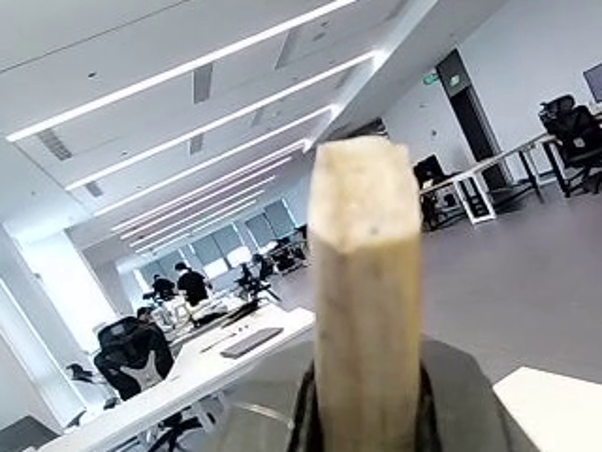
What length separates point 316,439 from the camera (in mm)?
75

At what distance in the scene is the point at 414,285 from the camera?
6.7 cm

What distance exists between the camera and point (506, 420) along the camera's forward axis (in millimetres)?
66

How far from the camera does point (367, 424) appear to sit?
0.073m

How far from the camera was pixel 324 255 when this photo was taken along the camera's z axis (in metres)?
0.067

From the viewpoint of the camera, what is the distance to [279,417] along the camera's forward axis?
7.0 cm

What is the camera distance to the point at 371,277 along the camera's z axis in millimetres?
67

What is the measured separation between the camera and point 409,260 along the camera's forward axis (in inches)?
2.61

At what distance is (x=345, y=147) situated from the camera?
0.078 metres
